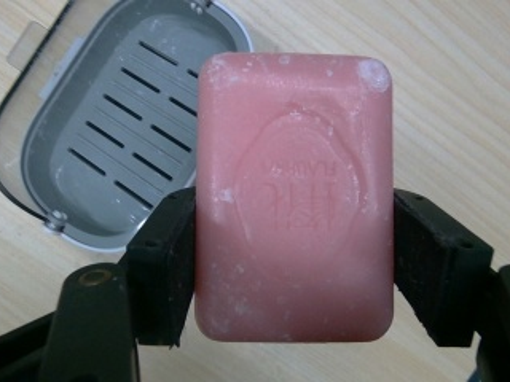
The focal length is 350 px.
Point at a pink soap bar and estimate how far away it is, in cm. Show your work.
Pixel: (294, 244)
Edge pixels: (294, 54), (294, 341)
Apparent size = 341 - 54 = 287 px
True size ~ 7.0 cm
Distance = focal length * true size / apparent size = 350 * 7.0 / 287 = 8.5 cm
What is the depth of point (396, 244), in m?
0.09
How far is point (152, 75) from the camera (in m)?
0.18
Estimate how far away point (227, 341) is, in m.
0.08
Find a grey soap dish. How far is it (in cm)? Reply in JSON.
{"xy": [90, 142], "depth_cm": 17.9}
